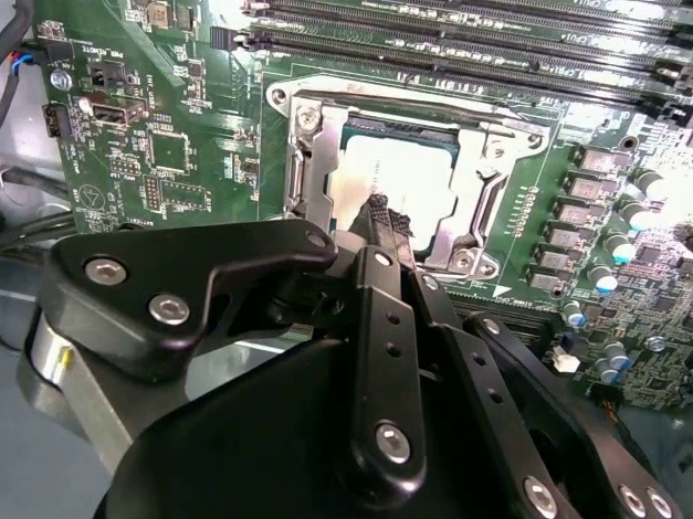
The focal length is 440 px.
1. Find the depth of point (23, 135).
Close to 20.1 cm.
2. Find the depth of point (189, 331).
Close to 7.0 cm.
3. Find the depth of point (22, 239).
Close to 22.4 cm.
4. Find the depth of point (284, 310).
Close to 10.7 cm.
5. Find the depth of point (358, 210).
Close to 17.2 cm.
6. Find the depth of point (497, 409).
Close to 7.9 cm.
